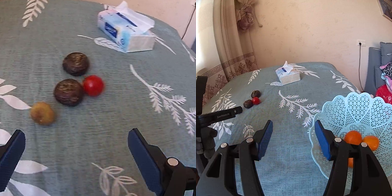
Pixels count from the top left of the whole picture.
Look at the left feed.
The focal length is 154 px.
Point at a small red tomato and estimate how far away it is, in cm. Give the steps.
Location: (93, 85)
Edges: (89, 75), (98, 95)
Apparent span = √((98 − 89)² + (95 − 75)²) = 22 px
Physical span ≈ 3.0 cm
Distance from the camera = focal length × physical span ÷ apparent span = 154 × 3.0 ÷ 22 = 21.0 cm
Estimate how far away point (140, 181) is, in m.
0.140
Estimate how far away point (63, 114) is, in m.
0.190
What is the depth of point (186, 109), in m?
0.223
